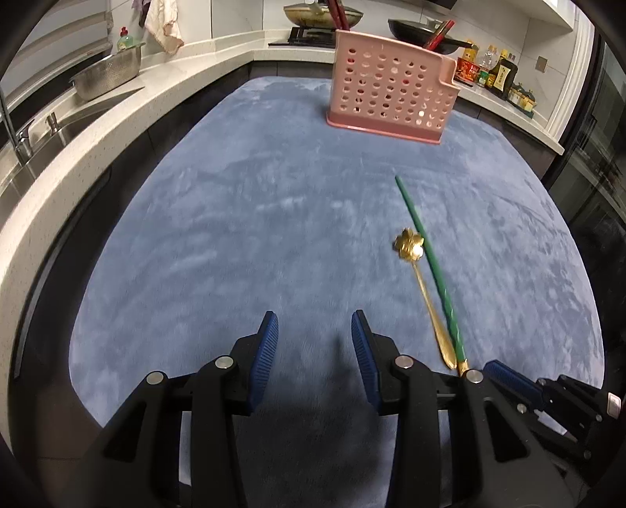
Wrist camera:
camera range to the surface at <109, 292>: 6.0 inches.
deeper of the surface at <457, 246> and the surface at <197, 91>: The surface at <197, 91>.
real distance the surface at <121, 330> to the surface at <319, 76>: 31.4 inches.
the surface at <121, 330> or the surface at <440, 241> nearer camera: The surface at <121, 330>.
